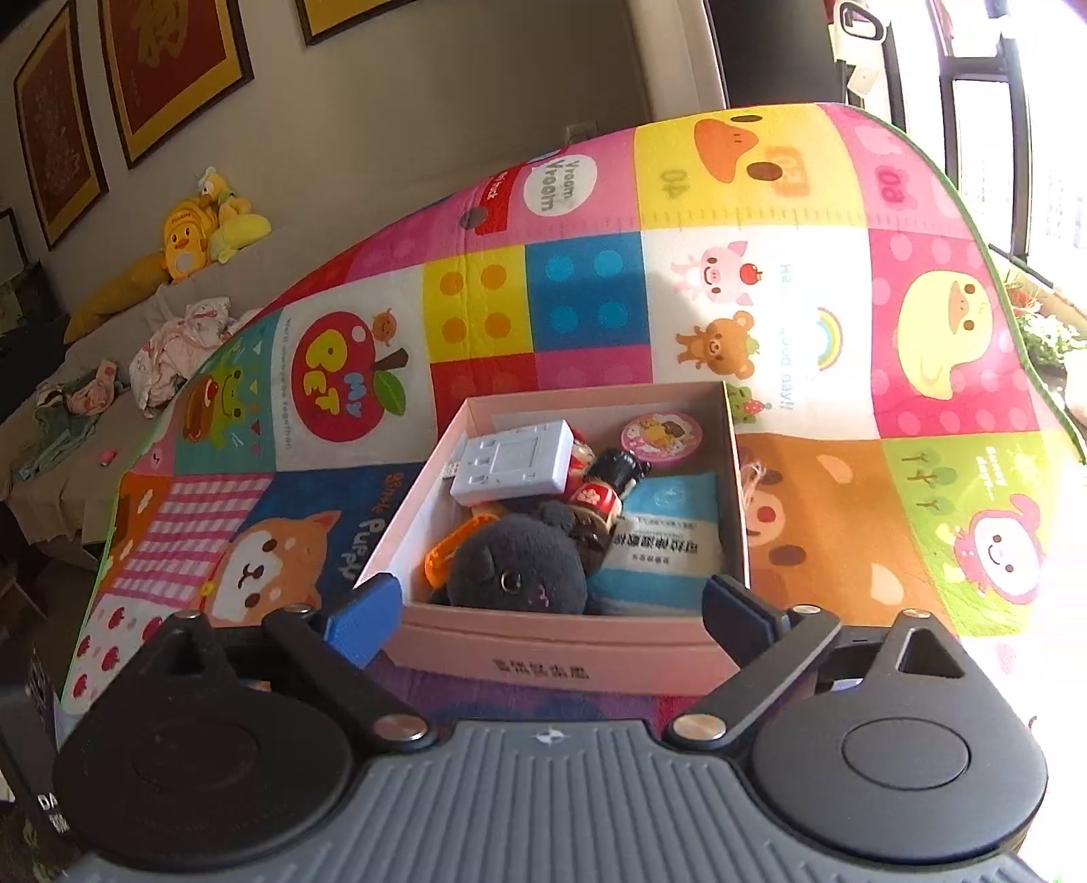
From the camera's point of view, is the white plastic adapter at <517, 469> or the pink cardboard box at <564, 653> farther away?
Checking the pink cardboard box at <564, 653> against the white plastic adapter at <517, 469>, the farther from the camera turns out to be the white plastic adapter.
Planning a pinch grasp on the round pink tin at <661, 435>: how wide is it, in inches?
The span of the round pink tin at <661, 435> from edge to edge is 2.2 inches.
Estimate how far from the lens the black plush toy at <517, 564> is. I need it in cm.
The depth of the black plush toy at <517, 564> is 23.3 centimetres.
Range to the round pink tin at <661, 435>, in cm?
The round pink tin at <661, 435> appears at a camera distance of 34.1 centimetres.
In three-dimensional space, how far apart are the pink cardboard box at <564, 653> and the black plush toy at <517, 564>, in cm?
Taking depth into account, the pink cardboard box at <564, 653> and the black plush toy at <517, 564> are 4.7 centimetres apart.
